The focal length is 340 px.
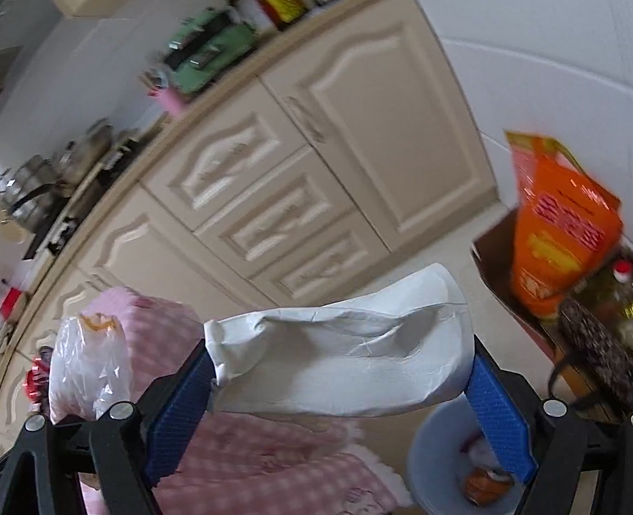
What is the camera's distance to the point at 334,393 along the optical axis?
106mm

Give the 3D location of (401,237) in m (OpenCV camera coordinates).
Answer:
(0.267, -0.064, 1.042)

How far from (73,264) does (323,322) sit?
112.9 centimetres

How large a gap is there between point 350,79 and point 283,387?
77.2 cm

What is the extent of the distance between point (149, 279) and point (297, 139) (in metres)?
0.632

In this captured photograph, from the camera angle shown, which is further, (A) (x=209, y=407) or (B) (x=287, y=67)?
(B) (x=287, y=67)

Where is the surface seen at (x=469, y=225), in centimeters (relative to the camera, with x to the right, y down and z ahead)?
(50.6, -10.5, 104.2)

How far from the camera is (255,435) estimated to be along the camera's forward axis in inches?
13.30

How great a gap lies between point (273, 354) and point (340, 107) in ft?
2.501

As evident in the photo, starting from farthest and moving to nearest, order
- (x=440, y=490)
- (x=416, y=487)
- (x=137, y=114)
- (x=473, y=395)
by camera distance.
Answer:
(x=137, y=114) > (x=440, y=490) > (x=416, y=487) > (x=473, y=395)

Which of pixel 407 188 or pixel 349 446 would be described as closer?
pixel 349 446

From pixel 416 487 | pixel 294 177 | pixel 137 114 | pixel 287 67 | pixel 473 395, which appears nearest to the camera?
pixel 473 395

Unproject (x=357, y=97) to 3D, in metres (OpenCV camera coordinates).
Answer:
(0.094, -0.385, 0.750)

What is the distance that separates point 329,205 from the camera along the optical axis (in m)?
0.930

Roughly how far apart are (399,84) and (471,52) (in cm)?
20.9

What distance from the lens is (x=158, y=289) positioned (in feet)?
3.322

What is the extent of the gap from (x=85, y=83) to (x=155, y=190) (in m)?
0.797

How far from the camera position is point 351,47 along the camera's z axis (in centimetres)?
67.1

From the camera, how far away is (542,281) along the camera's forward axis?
1.961 feet

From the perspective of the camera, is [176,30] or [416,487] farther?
[176,30]

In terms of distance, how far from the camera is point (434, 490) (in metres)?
0.471

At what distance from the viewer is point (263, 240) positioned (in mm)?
967

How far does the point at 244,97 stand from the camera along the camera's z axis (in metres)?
0.714
